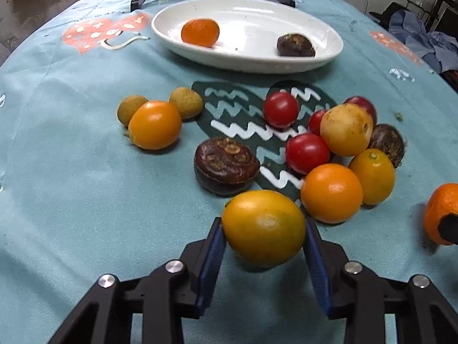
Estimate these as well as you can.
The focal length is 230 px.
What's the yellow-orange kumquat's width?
1.5 inches
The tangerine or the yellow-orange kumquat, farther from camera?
The tangerine
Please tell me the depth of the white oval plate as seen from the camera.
7.6 inches
